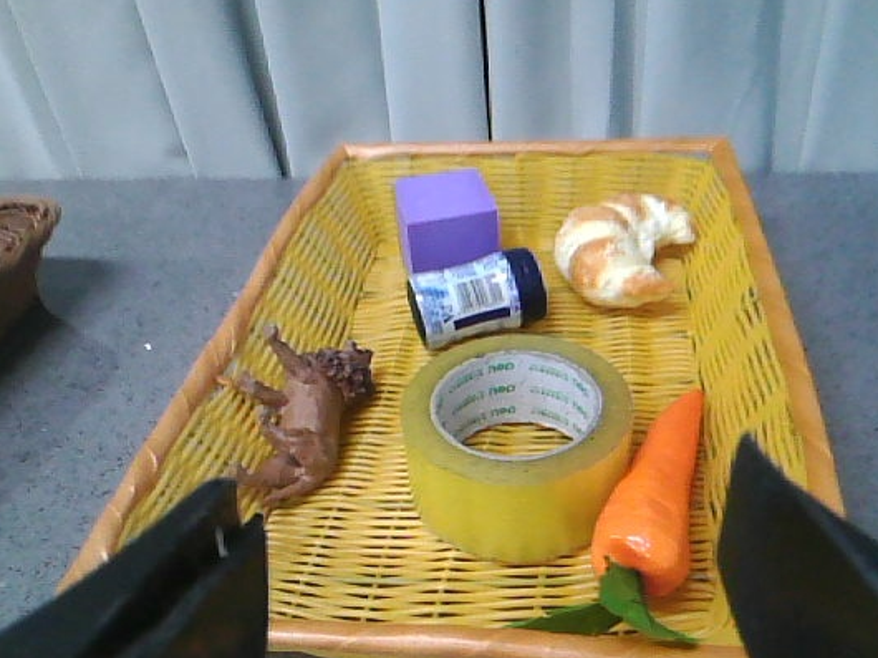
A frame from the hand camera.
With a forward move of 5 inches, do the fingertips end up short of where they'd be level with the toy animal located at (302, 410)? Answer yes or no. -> yes
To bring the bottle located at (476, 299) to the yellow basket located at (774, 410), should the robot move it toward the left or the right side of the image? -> right
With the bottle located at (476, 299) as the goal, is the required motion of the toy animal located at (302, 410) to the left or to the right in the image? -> right
